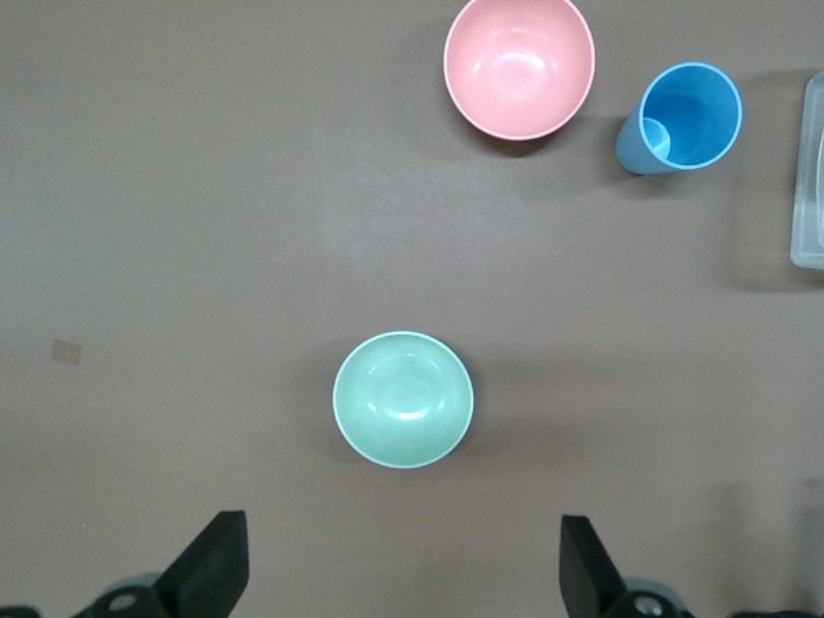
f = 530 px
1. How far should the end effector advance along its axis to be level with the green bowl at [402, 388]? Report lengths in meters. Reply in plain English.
Counting only the direction the gripper points, the green bowl at [402, 388] is ahead of the jaw tips by 0.394 meters.
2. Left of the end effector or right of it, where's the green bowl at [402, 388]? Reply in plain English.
The green bowl at [402, 388] is positioned to the gripper's left.
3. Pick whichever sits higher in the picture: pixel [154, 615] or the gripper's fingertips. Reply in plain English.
In the picture, the gripper's fingertips appear higher than pixel [154, 615].
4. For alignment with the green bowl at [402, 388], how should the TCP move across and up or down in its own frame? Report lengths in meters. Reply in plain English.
To line the gripper up with the green bowl at [402, 388] in its own frame, it should move 0.029 meters to the left and 0.045 meters down.
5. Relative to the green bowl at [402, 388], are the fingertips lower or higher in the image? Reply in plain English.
The fingertips are lower in the image.
